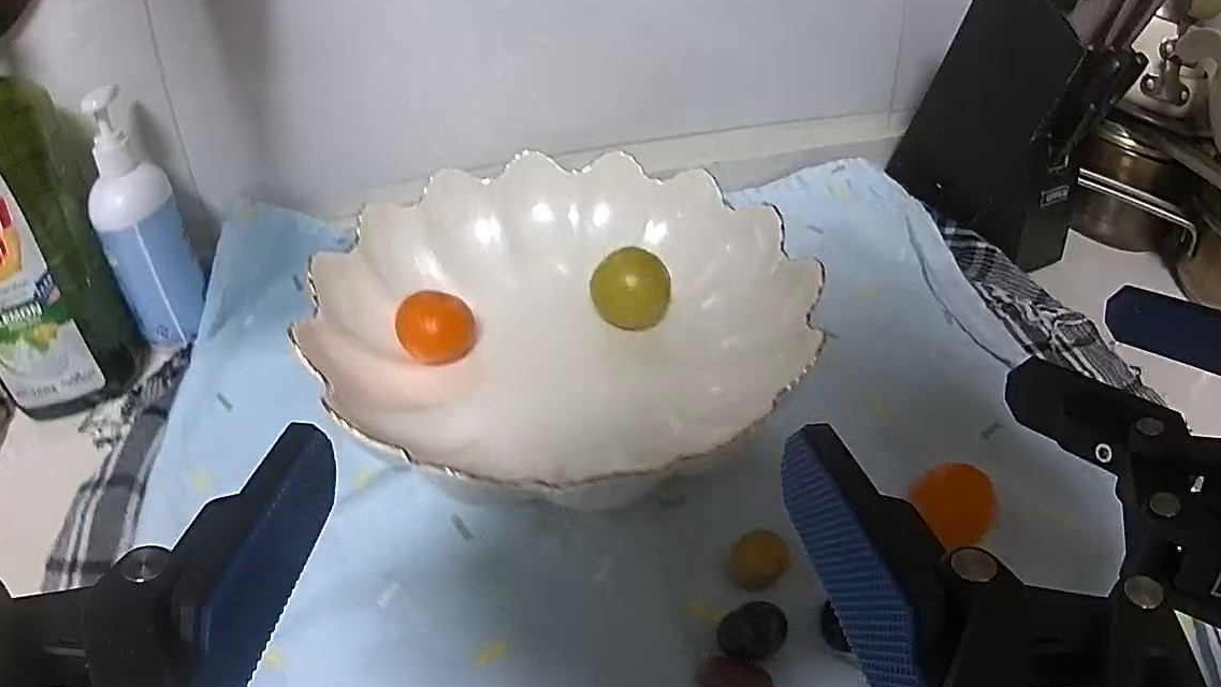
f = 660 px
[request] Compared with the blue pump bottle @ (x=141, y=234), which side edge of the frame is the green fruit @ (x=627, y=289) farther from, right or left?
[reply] left
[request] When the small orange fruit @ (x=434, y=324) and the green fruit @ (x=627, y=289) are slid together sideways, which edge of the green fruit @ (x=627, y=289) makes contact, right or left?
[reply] left
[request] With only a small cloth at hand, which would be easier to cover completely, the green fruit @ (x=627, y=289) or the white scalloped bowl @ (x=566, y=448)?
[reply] the green fruit
